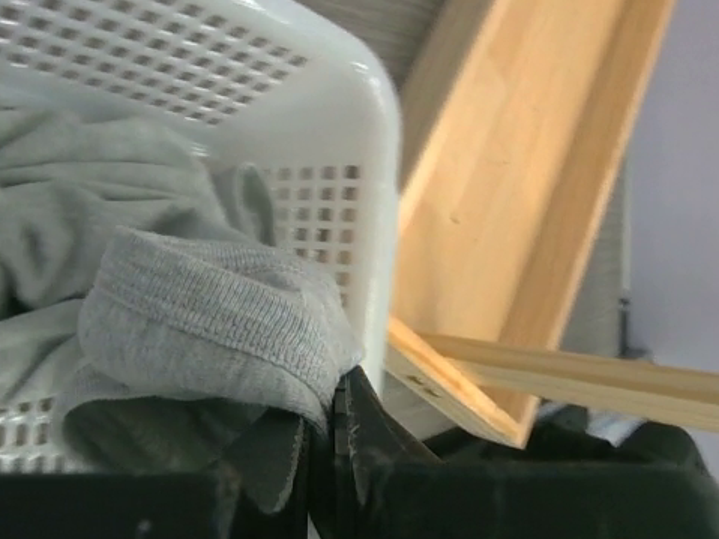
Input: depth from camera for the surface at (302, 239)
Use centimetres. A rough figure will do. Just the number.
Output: 32
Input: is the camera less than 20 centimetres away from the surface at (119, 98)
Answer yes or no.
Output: no
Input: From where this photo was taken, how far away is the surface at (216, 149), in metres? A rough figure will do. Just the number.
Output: 0.33
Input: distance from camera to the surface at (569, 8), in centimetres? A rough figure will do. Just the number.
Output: 60
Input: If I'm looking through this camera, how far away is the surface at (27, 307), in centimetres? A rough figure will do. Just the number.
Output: 23
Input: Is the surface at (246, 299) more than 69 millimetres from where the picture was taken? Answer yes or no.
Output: yes
